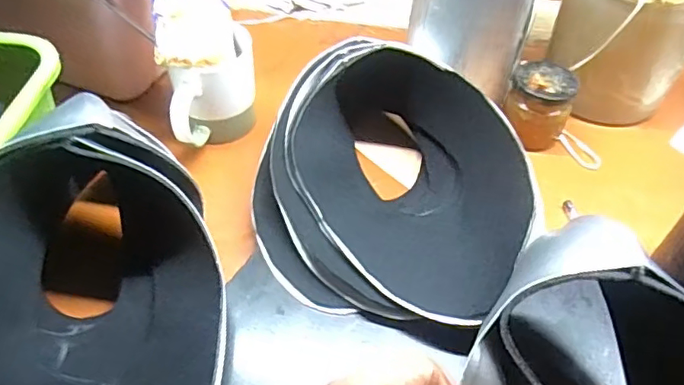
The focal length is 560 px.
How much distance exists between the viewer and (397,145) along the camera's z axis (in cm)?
56.7

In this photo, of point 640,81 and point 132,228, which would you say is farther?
point 640,81

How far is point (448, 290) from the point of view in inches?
15.30

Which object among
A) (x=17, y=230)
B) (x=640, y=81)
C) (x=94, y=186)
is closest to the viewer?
(x=17, y=230)

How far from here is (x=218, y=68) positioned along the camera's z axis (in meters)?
0.499

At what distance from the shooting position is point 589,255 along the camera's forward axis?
1.003 ft

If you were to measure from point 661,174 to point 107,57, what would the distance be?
535 mm

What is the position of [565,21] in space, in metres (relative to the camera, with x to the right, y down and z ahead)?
(0.220, -0.168, 0.556)

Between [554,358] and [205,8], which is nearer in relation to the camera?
[554,358]

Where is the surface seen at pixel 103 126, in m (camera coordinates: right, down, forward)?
(-0.158, -0.043, 0.372)

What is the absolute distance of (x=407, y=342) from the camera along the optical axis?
0.393 metres

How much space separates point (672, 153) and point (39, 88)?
566mm

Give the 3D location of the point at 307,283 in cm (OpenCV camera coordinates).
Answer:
(-2.6, 6.7, 41.8)

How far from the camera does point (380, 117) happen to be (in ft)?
1.864

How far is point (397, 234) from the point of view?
42.3cm

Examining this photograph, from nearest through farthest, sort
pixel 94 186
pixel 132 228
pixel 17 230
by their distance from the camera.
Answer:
pixel 17 230
pixel 132 228
pixel 94 186

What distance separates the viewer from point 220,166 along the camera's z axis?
52.7cm

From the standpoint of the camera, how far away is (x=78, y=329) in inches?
15.88

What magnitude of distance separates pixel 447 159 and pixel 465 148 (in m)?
0.032

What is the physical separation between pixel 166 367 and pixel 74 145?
0.155 m

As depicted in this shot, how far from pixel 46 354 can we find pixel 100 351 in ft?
0.110

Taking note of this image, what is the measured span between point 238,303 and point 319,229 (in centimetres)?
7.9

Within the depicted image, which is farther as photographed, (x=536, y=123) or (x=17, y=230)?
(x=536, y=123)
